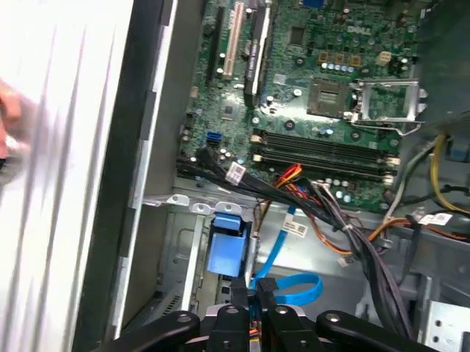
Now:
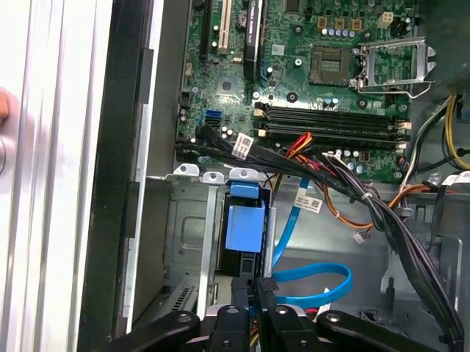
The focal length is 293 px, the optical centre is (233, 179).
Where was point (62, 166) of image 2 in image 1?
[72, 172]
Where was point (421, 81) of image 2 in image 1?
[412, 120]
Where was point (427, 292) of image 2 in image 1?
[390, 325]
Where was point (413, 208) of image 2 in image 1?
[394, 240]
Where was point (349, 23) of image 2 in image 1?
[348, 58]
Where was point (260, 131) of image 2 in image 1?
[255, 156]
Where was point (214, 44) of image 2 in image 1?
[219, 70]
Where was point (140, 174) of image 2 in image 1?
[137, 201]
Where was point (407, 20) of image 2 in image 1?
[404, 60]
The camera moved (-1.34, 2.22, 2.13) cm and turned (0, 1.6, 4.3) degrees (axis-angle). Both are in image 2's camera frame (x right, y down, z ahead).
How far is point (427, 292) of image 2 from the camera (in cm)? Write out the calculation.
Same point in image 1: (390, 325)
Lens distortion: small
Corrected for the turn = (390, 325) rotated by (0, -1.6, -4.3) degrees = (390, 311)
Parallax in x = 390 - 427 = -37 px
Pixels from centre = 390 - 233 = 157 px
Depth = (focal length · move right - pixels from centre · move ahead) / parallax = (293 · (-1.34) - 157 · 2.13) / (-37) = (-392.62 - 334.41) / (-37) = -727.03 / (-37) = 19.6 cm
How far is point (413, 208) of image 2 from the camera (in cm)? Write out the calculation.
Same point in image 1: (394, 240)
Lens distortion: small
Corrected for the turn = (394, 240) rotated by (0, -1.6, -4.3) degrees = (388, 227)
Parallax in x = 388 - 413 = -25 px
Pixels from centre = 388 - 233 = 155 px
Depth = (focal length · move right - pixels from centre · move ahead) / parallax = (293 · (-1.34) - 155 · 2.13) / (-25) = (-392.62 - 330.15) / (-25) = -722.77 / (-25) = 28.9 cm
